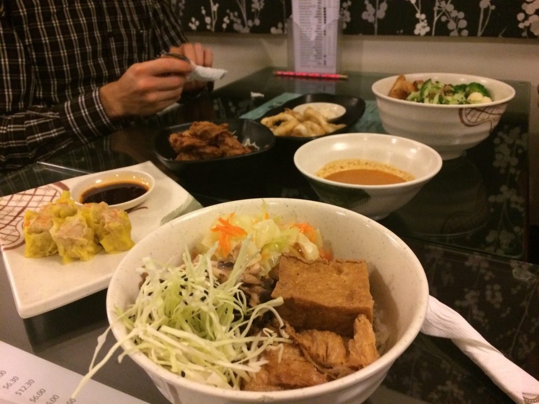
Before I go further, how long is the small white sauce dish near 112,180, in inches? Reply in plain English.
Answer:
I'd put the small white sauce dish near 112,180 at 3.1 inches.
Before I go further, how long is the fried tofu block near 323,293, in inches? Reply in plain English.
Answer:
I'd put the fried tofu block near 323,293 at 2.4 inches.
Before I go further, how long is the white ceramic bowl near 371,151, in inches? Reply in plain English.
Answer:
I'd put the white ceramic bowl near 371,151 at 5.0 inches.
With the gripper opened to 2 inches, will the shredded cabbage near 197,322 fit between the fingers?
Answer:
no
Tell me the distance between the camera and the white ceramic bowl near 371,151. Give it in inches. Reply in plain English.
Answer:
Depth: 22.0 inches.
